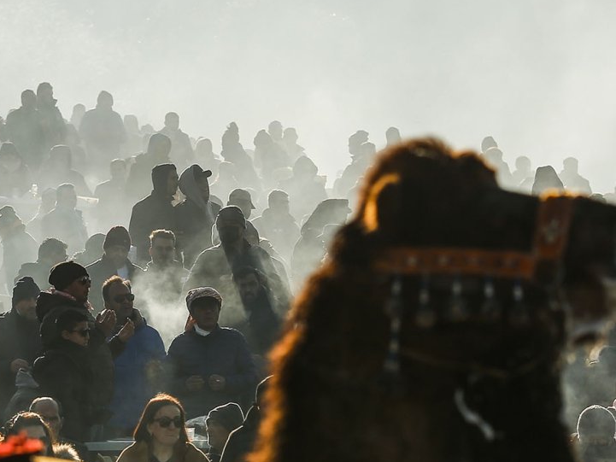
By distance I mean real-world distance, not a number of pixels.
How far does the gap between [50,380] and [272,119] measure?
2959 centimetres

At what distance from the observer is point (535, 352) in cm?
319

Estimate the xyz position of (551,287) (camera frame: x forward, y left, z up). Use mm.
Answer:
(3199, -535, -125)

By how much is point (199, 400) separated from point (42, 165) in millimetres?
9436

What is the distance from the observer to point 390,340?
3.19 metres

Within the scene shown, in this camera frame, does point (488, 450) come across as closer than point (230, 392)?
Yes

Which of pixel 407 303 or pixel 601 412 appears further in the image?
pixel 601 412

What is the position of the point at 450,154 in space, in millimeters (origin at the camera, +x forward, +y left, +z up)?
(3393, -333, 178)

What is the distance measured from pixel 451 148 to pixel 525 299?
1.49 feet

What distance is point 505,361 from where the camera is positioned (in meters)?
3.18

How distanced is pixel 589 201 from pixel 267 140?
62.8 ft

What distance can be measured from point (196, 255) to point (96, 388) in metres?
3.82

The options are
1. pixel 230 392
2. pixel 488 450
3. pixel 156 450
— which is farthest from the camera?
pixel 230 392

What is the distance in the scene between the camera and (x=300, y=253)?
1390 centimetres

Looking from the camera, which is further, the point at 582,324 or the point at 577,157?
the point at 577,157

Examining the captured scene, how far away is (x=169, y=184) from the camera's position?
14.7 m

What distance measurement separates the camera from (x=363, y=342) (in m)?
3.20

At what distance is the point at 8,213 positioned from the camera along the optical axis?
51.7ft

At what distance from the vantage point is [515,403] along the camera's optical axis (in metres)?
3.18

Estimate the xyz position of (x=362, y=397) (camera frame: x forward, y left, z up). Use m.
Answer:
(3.18, -0.12, -0.37)

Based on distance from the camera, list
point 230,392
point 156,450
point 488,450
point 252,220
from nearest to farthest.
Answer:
point 488,450
point 156,450
point 230,392
point 252,220

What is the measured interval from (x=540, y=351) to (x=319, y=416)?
51 centimetres

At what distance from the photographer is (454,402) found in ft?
10.4
